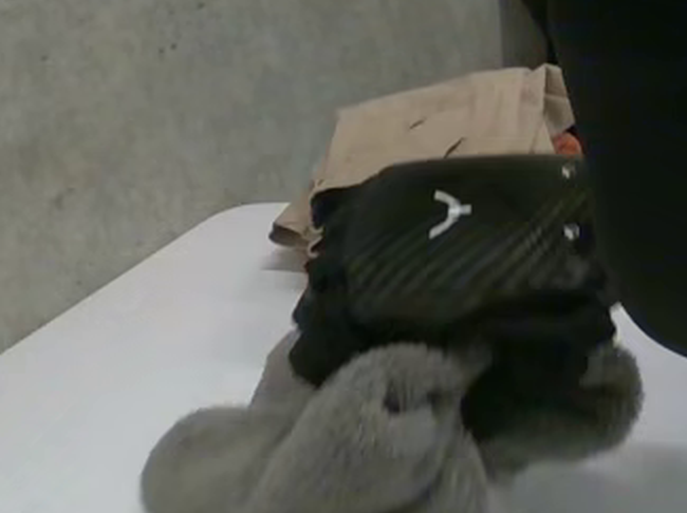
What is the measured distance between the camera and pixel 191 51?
3.234 feet

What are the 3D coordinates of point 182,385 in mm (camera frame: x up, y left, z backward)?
(-96, 120, -610)

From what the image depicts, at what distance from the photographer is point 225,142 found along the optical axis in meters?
1.040

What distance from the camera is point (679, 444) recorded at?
0.439 m

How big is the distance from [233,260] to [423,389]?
55.9 centimetres

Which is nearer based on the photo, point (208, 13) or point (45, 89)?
point (45, 89)

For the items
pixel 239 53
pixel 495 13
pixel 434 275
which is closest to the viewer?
pixel 434 275

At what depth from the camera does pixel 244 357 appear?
2.066 ft

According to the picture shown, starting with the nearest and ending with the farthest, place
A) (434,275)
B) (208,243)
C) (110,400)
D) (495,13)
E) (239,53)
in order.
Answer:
(434,275), (110,400), (208,243), (239,53), (495,13)

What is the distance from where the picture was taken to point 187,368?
0.634m

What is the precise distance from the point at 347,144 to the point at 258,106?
0.421 m

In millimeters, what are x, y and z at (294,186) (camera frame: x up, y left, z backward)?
(98, 70, -1165)

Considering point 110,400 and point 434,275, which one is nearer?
point 434,275

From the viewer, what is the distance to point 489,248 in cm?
31.3

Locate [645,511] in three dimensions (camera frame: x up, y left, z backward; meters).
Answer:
(-0.116, -0.135, -0.401)

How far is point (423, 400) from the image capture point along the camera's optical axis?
0.295 metres

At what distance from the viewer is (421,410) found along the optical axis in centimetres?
29.4

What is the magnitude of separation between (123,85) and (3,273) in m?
0.258

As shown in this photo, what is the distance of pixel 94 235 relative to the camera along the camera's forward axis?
867mm

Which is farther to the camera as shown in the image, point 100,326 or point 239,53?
point 239,53

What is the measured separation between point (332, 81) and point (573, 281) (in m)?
0.972

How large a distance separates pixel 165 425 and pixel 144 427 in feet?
0.055

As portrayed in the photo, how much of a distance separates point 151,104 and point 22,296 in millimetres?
276
